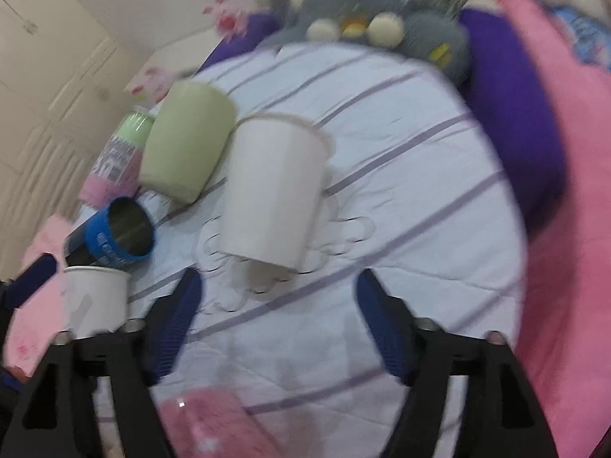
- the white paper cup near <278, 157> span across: 2.2 in.
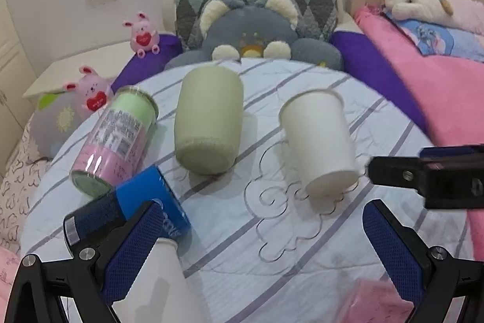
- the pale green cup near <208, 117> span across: 2.7 in.
